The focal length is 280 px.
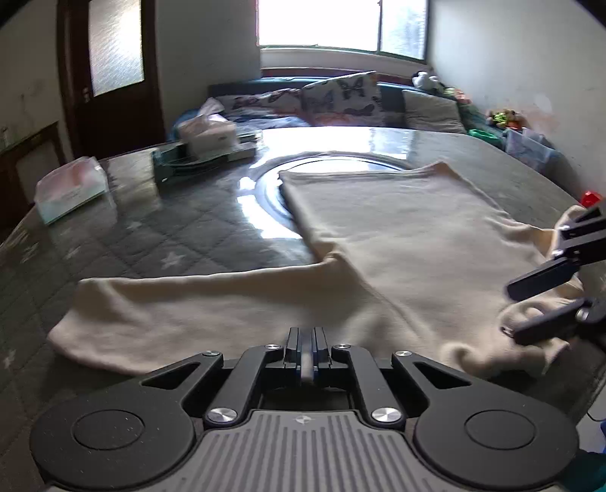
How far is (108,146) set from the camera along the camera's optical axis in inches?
70.36

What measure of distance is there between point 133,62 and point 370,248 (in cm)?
259.8

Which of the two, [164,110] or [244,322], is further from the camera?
[164,110]

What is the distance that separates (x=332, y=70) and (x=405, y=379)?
2.768 metres

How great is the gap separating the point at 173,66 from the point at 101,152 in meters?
0.963

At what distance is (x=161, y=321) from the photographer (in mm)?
176

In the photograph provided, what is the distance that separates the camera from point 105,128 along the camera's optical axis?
1.701 meters

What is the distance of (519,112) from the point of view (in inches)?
64.66

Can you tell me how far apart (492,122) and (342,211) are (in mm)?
2563

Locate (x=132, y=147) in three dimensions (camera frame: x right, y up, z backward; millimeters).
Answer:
(-1450, 997, -1881)

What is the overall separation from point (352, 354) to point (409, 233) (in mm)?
206

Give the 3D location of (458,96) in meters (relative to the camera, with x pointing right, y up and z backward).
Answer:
(1.509, 1.674, -2.098)

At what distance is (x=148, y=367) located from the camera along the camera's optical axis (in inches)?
5.81

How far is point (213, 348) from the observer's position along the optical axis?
0.165m

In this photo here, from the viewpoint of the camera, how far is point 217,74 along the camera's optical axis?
164.4 cm

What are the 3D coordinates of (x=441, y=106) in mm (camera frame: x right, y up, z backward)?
(1186, 1394, -1956)

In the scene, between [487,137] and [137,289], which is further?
[487,137]

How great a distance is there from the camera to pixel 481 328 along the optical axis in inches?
6.85

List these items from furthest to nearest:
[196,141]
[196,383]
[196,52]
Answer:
[196,52] → [196,141] → [196,383]

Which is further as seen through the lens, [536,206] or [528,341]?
[536,206]

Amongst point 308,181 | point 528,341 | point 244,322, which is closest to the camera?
point 528,341

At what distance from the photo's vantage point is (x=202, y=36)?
141.6 centimetres

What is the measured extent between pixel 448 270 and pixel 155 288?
0.244m
